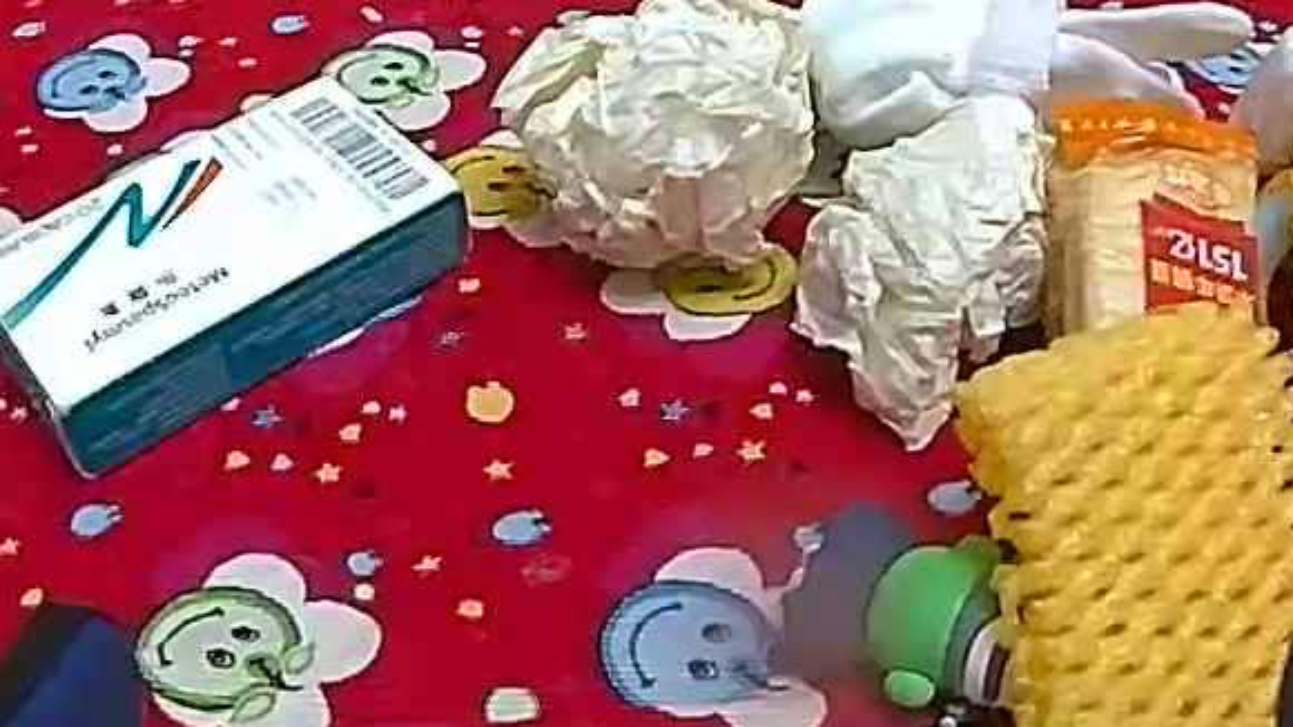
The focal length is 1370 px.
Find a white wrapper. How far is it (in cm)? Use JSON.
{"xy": [663, 125], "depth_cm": 24.3}
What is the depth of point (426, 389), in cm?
24.3
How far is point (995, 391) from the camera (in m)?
0.188
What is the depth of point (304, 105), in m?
0.272
